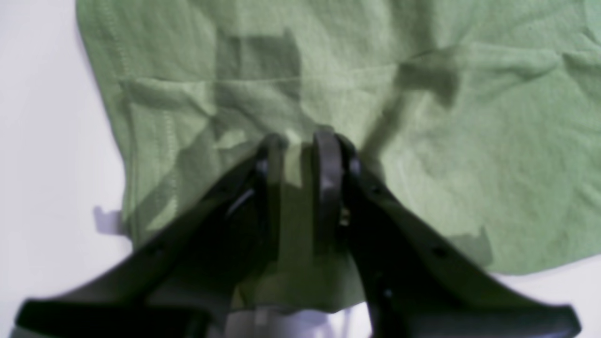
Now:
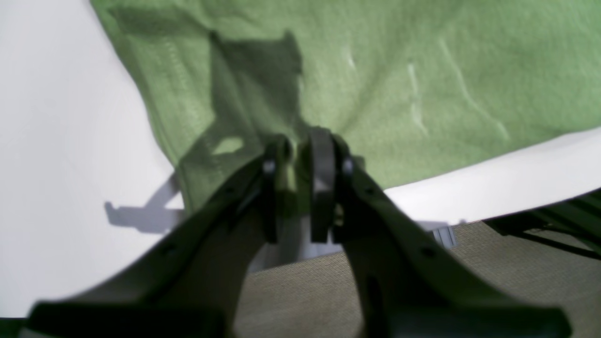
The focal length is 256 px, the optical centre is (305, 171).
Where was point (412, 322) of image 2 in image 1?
on the gripper
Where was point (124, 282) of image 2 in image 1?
on the gripper
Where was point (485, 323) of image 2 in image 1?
on the gripper
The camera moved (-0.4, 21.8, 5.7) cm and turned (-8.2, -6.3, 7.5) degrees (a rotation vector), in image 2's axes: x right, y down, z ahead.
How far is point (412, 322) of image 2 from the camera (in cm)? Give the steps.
Same point in image 1: it moves with the camera, so can't triangulate
Estimated depth ≈ 4.0 cm
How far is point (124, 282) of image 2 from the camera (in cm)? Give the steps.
Same point in image 1: it moves with the camera, so can't triangulate
Estimated depth ≈ 5.2 cm
